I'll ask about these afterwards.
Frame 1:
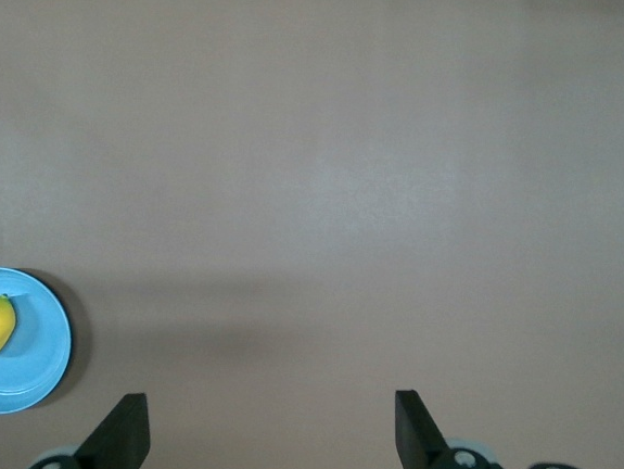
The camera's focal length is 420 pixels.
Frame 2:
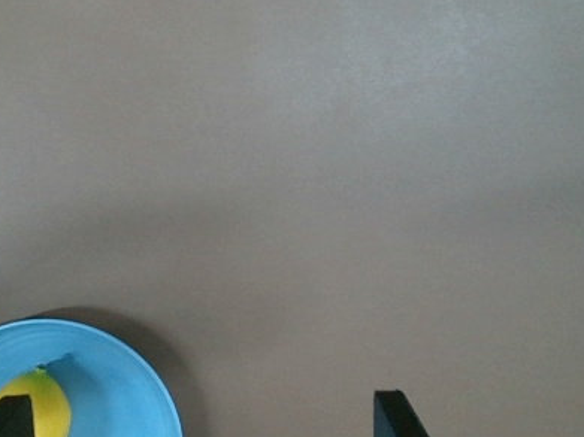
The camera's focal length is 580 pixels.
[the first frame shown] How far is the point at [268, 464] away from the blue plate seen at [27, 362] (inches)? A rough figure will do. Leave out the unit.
14

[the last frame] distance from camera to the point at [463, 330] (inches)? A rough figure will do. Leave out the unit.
18

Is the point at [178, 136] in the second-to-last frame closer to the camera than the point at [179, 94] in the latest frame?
no

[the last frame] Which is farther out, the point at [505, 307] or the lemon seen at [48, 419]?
point at [505, 307]

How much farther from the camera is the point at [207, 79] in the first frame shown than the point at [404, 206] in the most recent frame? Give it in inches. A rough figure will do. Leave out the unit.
5

